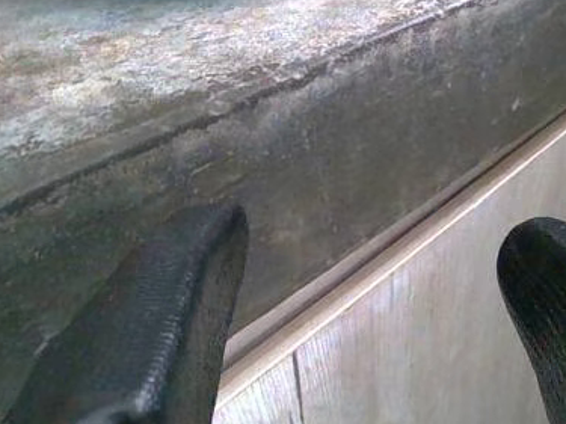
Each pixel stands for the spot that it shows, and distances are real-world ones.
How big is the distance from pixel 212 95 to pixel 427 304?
0.512 ft

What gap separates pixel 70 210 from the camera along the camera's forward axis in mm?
138

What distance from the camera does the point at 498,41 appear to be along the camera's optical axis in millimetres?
226

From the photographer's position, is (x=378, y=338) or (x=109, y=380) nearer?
(x=109, y=380)

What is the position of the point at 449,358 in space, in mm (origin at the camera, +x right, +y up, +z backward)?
(84, -74, -311)

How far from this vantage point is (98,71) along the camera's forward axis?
0.177 m

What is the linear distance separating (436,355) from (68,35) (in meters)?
0.215

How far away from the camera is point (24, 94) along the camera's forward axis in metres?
0.168

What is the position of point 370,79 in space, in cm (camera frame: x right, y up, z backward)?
(2.7, 4.1, -18.5)

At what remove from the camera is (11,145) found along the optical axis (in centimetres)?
14.4

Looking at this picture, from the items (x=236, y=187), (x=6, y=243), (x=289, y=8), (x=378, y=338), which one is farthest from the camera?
(x=378, y=338)

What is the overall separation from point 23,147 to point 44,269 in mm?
28

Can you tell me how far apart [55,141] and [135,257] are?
2.95 inches

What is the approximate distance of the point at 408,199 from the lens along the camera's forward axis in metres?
0.229

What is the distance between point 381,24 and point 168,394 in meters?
0.152

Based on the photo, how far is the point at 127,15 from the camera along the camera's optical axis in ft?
0.717

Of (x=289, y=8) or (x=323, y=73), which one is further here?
(x=289, y=8)

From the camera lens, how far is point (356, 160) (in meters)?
0.197

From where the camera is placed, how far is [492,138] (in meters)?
0.255

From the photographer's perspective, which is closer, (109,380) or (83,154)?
(109,380)

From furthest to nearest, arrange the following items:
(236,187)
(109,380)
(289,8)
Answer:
(289,8), (236,187), (109,380)

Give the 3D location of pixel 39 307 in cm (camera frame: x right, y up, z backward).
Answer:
(-5.4, -2.1, -14.3)

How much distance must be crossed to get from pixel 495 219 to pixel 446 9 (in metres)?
0.119
